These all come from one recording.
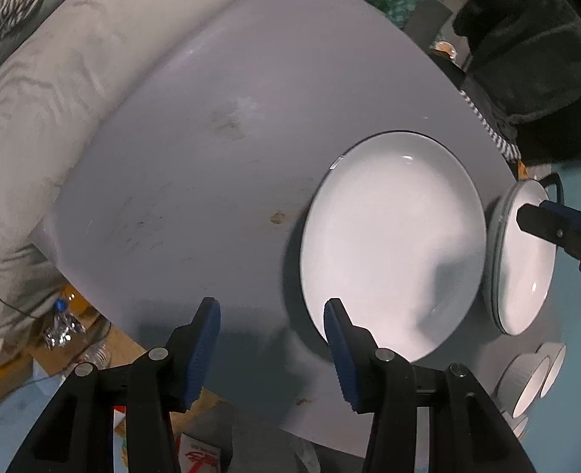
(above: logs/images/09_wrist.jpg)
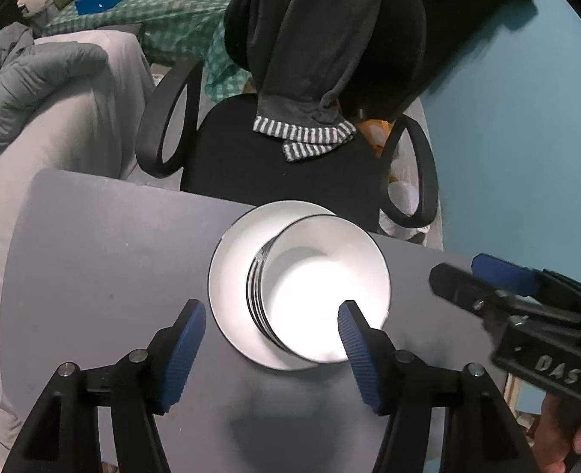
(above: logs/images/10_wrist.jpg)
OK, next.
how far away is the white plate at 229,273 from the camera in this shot roughly 10 in
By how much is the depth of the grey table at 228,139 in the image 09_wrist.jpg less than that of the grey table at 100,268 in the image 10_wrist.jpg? 3 in
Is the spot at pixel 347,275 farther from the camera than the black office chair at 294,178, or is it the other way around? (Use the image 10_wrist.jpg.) the black office chair at 294,178
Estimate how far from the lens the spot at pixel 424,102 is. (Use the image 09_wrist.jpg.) roughly 8 in
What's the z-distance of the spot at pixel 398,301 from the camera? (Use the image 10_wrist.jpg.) roughly 13 in
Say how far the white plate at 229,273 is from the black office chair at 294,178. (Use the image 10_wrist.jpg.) roughly 15 in
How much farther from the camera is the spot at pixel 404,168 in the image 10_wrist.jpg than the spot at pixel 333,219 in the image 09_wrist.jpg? 31 in
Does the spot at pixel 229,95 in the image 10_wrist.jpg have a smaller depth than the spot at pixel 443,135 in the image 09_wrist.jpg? no
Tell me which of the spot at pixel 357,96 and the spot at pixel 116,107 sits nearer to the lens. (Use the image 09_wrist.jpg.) the spot at pixel 116,107
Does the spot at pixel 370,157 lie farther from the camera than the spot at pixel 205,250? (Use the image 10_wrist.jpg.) yes
